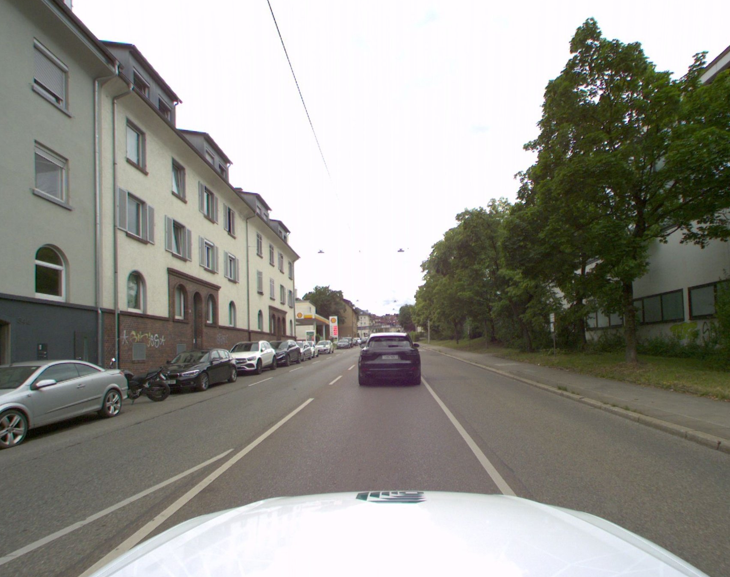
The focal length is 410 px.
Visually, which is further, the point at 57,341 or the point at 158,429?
the point at 57,341

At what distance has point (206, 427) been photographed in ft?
24.0

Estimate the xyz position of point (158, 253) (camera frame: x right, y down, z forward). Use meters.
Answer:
(-9.48, -1.49, 19.89)

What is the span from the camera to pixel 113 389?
986 centimetres

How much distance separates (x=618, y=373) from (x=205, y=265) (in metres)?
21.8

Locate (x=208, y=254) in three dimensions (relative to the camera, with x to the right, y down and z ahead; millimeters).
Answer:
(-9389, -1907, 25883)

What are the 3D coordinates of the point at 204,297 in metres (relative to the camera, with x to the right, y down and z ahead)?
(-9.08, 0.58, 24.10)

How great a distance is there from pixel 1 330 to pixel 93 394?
526 cm

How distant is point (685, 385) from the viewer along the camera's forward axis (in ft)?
28.8

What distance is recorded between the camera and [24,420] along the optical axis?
720 centimetres

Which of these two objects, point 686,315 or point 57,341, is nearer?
point 57,341

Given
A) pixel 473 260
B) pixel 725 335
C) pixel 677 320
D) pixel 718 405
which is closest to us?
pixel 718 405

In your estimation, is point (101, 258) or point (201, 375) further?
point (101, 258)

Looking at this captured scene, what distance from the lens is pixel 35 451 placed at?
6.53m

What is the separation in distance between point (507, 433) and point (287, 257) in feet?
132

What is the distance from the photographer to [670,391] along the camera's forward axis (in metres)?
8.66

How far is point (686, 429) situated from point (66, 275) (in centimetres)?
1709

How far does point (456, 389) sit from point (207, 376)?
8.48 m

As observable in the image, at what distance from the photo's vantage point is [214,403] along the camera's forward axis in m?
10.5

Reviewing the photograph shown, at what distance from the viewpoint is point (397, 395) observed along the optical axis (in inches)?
412

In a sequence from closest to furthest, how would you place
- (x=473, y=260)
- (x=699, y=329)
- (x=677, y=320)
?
(x=699, y=329) → (x=677, y=320) → (x=473, y=260)

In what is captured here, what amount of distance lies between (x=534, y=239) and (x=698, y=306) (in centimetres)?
860

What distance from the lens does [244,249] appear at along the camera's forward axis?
103ft
